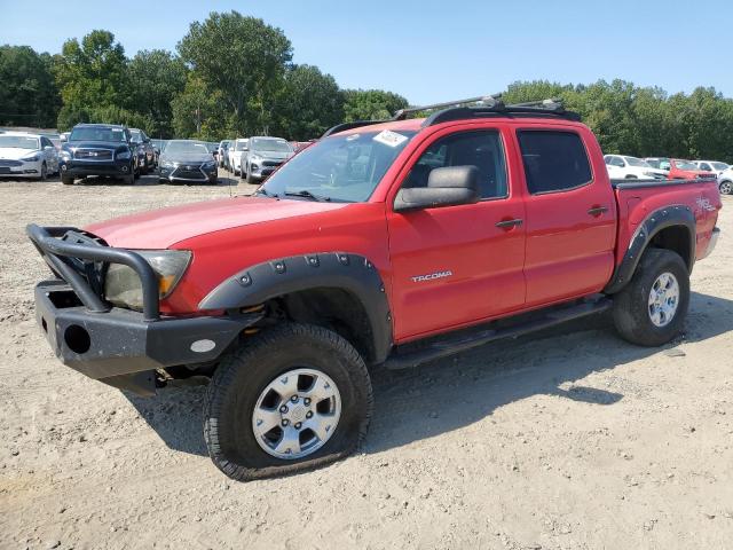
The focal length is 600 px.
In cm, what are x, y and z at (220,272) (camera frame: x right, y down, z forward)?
(-67, -1, 276)

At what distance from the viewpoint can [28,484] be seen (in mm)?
2928

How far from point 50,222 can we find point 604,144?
5477cm

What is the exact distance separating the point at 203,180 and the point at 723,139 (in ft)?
210

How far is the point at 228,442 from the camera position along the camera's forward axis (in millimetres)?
2883

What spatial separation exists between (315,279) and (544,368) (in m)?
2.33

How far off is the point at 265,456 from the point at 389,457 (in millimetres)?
679

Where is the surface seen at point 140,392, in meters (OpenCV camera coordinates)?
(-1.08, 0.56, 2.84)

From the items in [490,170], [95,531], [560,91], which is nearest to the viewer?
[95,531]

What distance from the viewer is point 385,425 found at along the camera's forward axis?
11.7ft

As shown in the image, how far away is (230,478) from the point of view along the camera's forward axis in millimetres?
2971

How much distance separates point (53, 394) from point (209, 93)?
62942mm

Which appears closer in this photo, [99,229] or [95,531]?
[95,531]

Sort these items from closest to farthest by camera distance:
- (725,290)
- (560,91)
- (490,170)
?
(490,170) < (725,290) < (560,91)

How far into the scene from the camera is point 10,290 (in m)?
6.19

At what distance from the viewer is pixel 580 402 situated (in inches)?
154

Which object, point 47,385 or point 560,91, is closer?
point 47,385

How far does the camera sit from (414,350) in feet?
11.9

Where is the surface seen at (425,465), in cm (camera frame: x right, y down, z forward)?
(31, 100, 313)

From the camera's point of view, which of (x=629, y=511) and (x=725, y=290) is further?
(x=725, y=290)

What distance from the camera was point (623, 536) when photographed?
8.50 ft

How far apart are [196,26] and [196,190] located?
4853 cm

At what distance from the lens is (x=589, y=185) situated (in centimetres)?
440
